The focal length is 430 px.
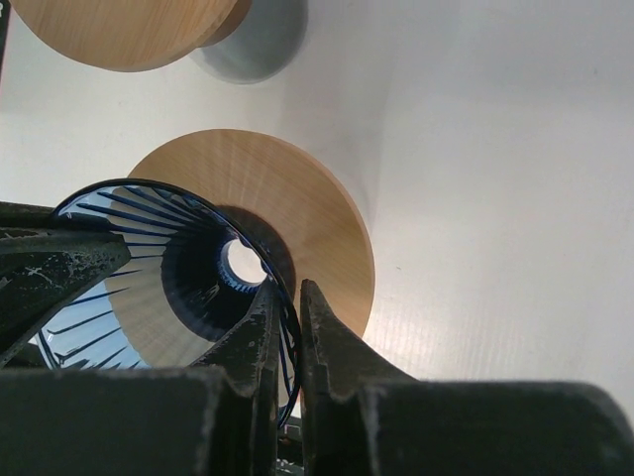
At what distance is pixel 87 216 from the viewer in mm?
134

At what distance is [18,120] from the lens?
0.351 m

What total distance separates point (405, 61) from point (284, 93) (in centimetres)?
8.3

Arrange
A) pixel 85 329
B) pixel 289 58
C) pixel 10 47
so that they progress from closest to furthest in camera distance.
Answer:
pixel 85 329 → pixel 289 58 → pixel 10 47

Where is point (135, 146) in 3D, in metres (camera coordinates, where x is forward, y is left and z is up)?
(0.332, 0.145, 0.073)

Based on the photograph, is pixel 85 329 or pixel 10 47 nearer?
pixel 85 329

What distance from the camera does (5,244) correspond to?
0.111m

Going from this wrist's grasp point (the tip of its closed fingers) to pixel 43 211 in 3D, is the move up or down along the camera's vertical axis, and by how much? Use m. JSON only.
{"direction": "up", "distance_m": 0.025}

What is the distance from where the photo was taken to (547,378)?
0.298m

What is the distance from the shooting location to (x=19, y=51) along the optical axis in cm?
33.8

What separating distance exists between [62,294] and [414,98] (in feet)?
0.767

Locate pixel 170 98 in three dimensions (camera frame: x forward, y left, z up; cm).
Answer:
(31.7, 11.1, 10.5)

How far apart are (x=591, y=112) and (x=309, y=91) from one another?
17.5 centimetres

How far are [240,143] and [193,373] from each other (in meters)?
0.142

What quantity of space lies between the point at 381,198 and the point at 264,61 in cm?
12.5

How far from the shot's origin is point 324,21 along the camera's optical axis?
0.284m

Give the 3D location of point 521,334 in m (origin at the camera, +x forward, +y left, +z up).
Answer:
(0.296, -0.139, -0.066)

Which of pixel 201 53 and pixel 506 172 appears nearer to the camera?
pixel 506 172

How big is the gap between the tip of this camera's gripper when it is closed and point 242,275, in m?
0.052

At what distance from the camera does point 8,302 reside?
0.402 feet

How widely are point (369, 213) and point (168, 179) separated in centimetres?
16.1

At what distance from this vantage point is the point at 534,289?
11.35 inches

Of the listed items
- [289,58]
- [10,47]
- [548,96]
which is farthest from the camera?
[10,47]

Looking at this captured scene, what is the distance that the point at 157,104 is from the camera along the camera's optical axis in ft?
1.053

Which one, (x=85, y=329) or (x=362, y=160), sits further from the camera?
(x=362, y=160)

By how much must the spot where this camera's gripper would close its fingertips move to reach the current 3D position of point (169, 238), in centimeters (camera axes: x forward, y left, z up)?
(1.5, 4.9, 1.7)

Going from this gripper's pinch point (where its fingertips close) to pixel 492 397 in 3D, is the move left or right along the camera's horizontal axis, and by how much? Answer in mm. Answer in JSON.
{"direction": "right", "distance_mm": 22}
